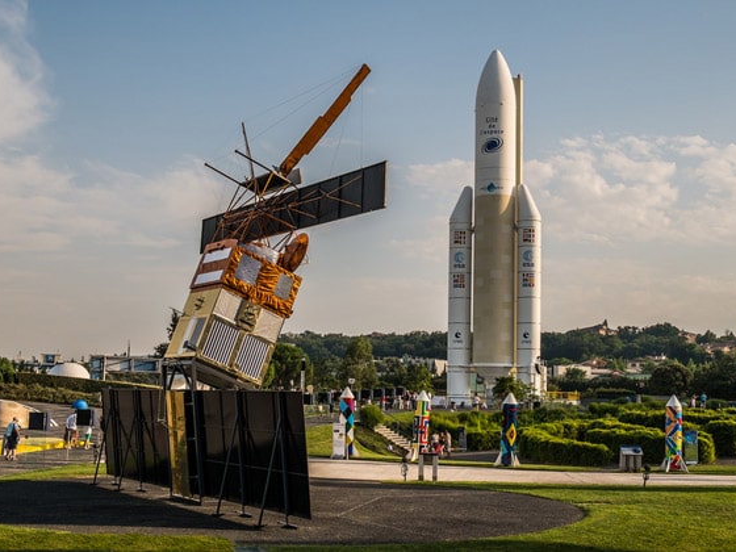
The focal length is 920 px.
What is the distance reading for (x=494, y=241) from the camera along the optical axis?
255 feet

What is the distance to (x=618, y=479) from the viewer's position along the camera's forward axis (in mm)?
32018

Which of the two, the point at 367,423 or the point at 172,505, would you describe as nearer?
the point at 172,505

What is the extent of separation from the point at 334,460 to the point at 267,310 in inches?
384

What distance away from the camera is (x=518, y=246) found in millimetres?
77516

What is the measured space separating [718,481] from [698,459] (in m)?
11.7

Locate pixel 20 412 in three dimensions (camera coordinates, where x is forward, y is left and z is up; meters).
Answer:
(45.78, 17.43, -6.82)

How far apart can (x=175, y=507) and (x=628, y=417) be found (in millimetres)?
38651

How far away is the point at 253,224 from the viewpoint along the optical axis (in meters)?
35.3

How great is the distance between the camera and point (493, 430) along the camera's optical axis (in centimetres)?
5875

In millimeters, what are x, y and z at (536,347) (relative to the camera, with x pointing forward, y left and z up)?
(76656, -14088, -5973)

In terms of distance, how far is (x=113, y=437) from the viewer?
2773 centimetres

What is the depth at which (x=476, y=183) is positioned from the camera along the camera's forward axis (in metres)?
79.0

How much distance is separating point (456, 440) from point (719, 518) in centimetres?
3719

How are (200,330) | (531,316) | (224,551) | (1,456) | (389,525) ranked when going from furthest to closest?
(531,316), (1,456), (200,330), (389,525), (224,551)

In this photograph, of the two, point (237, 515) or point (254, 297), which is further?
point (254, 297)

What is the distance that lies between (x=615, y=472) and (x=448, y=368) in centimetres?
4309

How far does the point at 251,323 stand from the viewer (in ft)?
103

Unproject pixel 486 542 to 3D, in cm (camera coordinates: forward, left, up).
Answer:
(1740, -225, -504)

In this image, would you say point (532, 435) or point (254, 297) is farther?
point (532, 435)

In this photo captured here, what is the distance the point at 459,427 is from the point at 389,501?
34.5 metres

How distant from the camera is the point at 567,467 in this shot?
3906 cm

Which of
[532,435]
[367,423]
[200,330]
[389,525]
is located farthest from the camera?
[367,423]
